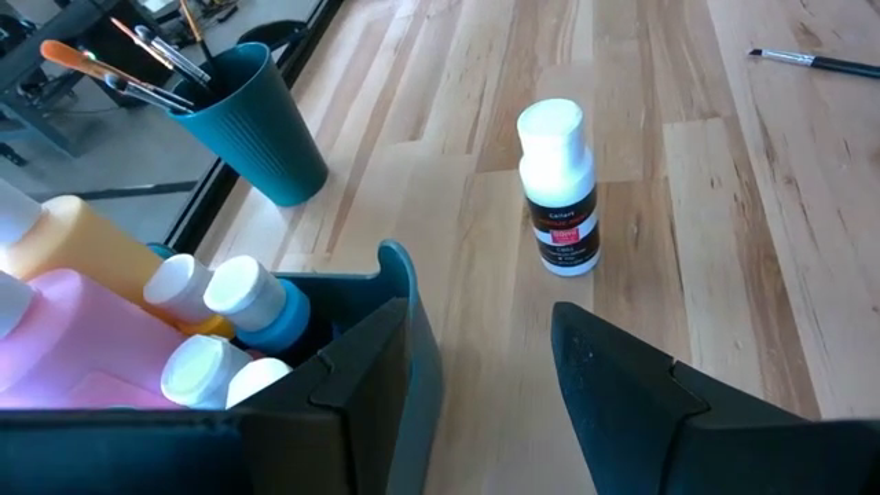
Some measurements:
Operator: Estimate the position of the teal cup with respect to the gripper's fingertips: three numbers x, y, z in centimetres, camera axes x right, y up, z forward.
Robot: (-13.4, 10.6, 19.5)
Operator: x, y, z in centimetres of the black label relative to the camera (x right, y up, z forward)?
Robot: (5.5, 1.6, 20.9)
